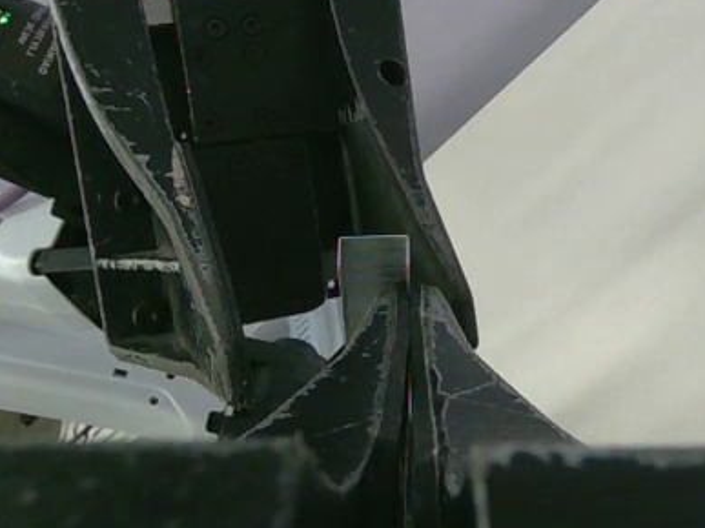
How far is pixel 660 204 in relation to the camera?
20.03 inches

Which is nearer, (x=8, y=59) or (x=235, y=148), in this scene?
(x=235, y=148)

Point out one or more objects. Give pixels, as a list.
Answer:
- short silvery-grey staple strip [374, 264]

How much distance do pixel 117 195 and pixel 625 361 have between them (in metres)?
0.365

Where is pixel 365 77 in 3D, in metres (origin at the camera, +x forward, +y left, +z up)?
(0.197, -0.004, 0.047)

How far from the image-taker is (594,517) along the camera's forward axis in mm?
32

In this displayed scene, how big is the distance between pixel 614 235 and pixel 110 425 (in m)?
0.346

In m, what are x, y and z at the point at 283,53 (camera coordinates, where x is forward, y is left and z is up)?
(0.217, 0.019, 0.058)

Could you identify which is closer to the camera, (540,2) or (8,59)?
(8,59)

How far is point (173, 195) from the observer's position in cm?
16.8

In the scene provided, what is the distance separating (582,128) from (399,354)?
1.769 feet

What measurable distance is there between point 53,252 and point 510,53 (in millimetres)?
519

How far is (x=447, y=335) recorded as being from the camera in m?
0.112

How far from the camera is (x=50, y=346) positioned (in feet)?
1.571

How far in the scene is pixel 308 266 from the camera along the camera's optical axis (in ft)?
0.733

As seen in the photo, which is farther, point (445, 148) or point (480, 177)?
point (445, 148)

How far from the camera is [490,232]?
24.76 inches

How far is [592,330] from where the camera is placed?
19.89 inches
